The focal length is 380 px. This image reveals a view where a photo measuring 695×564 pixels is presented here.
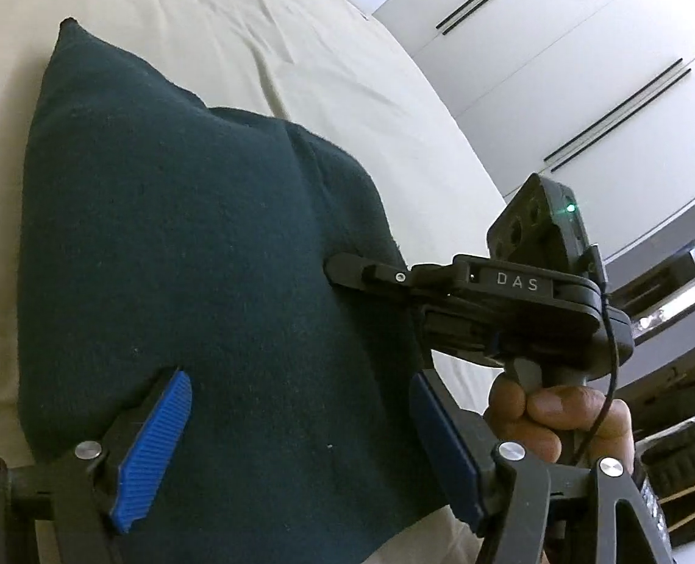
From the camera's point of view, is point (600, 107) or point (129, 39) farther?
point (600, 107)

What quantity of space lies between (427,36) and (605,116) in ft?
3.52

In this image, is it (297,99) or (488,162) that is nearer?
(297,99)

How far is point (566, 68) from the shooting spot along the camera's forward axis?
4.690ft

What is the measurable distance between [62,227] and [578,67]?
2074 mm

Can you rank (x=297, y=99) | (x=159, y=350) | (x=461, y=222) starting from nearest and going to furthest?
(x=159, y=350) → (x=297, y=99) → (x=461, y=222)

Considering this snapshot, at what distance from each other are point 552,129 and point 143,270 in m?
1.90

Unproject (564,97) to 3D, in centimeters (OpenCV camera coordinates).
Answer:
(108.2, -87.4, 146.8)

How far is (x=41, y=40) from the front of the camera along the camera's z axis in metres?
0.19

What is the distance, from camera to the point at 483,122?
1711 mm

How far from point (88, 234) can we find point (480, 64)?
6.789ft

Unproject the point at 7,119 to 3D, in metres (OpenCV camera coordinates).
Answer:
(-0.213, -0.106, 0.152)

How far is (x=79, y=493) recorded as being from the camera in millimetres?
58

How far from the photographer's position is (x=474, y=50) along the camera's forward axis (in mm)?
1675

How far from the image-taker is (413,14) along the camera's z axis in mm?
1830

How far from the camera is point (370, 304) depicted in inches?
8.52

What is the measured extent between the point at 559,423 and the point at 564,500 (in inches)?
4.22

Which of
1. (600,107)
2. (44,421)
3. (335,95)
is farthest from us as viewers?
(600,107)

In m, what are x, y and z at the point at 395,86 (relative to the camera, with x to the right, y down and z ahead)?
(0.130, -0.477, 0.841)

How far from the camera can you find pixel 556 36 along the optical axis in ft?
4.66

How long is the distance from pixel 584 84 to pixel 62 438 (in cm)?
207.7

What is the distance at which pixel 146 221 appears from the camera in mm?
156
